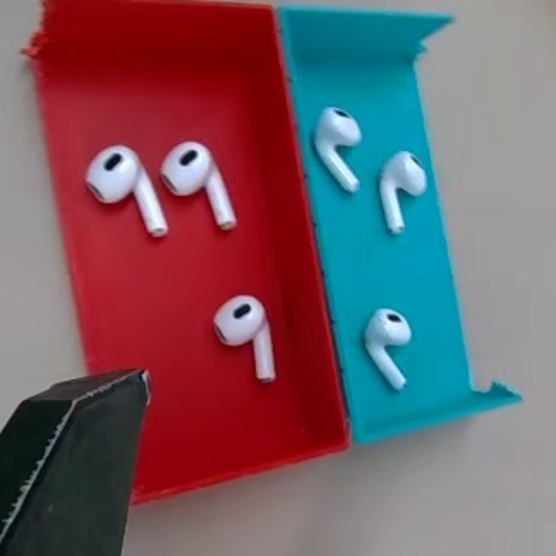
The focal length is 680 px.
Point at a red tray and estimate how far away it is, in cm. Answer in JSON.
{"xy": [146, 74], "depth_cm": 22.8}
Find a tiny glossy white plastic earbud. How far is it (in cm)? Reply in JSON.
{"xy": [242, 318], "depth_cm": 22.6}
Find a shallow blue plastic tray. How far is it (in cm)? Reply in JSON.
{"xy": [349, 57], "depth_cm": 25.6}
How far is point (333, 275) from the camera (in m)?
0.251
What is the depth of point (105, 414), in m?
0.083
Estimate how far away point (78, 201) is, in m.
0.216
